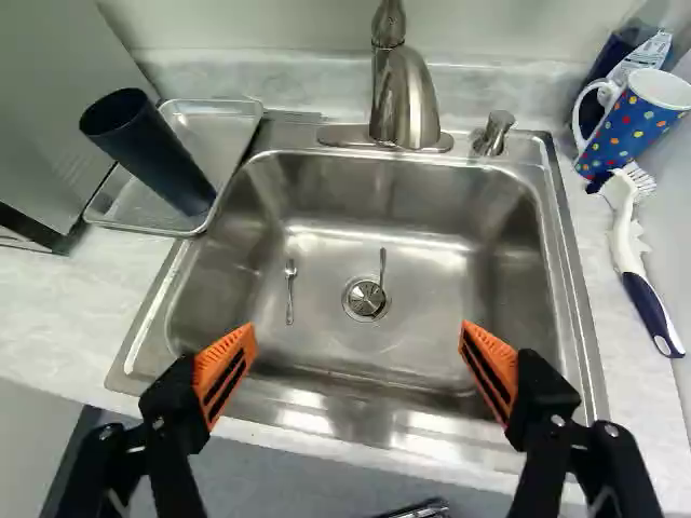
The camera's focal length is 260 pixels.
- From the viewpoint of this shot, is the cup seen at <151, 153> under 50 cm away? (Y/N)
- Y.
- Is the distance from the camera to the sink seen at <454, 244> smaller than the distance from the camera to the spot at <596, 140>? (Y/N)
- N.
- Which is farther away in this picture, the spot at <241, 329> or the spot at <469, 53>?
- The spot at <469, 53>.
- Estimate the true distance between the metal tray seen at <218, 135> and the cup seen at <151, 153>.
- 23.9 cm.
